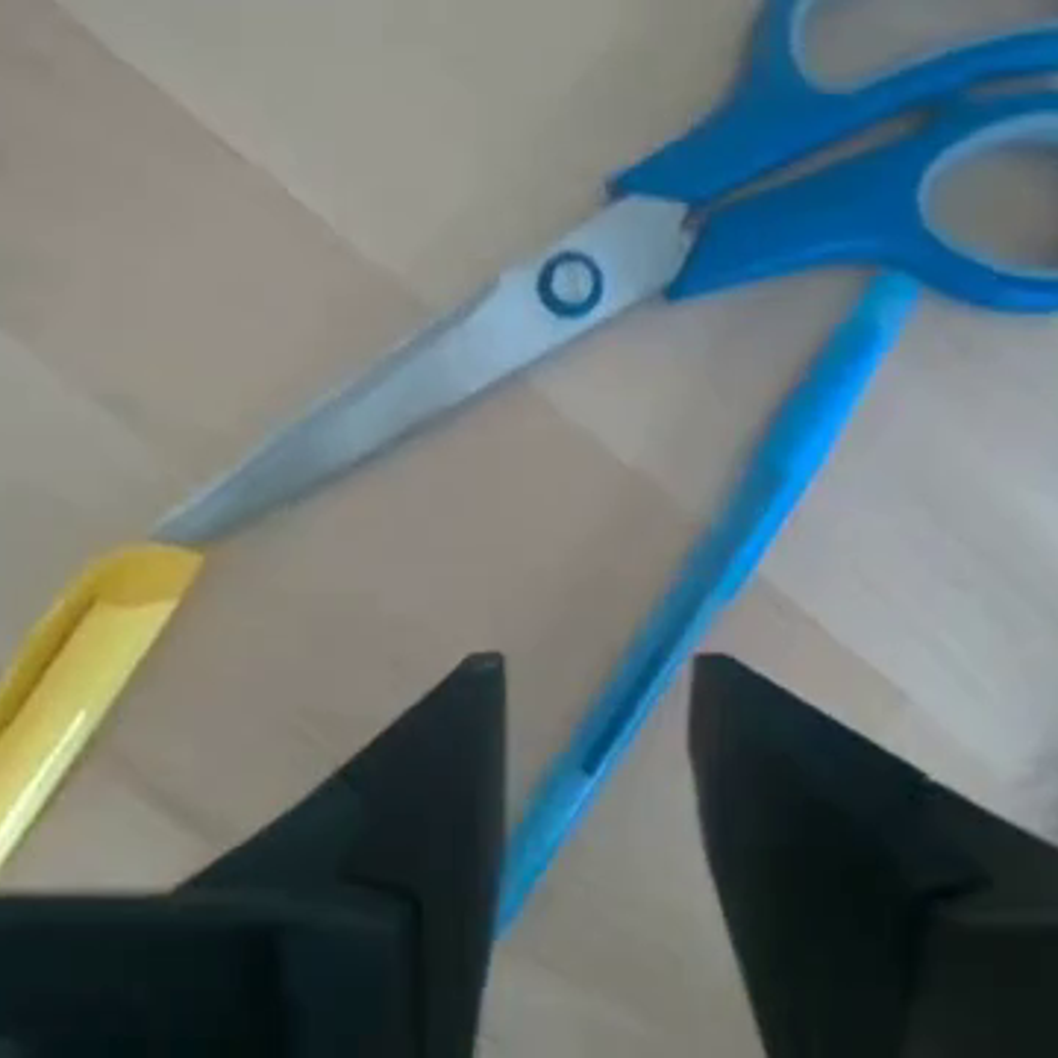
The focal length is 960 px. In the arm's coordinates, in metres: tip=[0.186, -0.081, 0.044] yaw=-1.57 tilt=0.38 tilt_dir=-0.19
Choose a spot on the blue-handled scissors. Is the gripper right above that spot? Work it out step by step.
Blue-handled scissors: pixel (671, 245)
Where the gripper would land: (555, 630)
Gap right in the image: about 0.020 m
Gap up in the image: about 0.070 m
Image right, in the arm's axes = (cos(yaw), sin(yaw)) = (cos(-1.57), sin(-1.57)) = (0.001, -1.000)
Image up, in the arm's axes = (-sin(yaw), cos(yaw)) = (1.000, 0.001)
Move = gap right * image right + gap up * image up = 0.020 * (0.001, -1.000) + 0.070 * (1.000, 0.001) = (0.070, -0.020) m
New position = tip + move = (0.186, -0.081) + (0.070, -0.020) = (0.256, -0.101) m
Length of the move = sqrt(0.070^2 + (-0.020)^2) = 0.073 m
Lined up (within 0.02 m)? 0.073 >= 0.02, so no
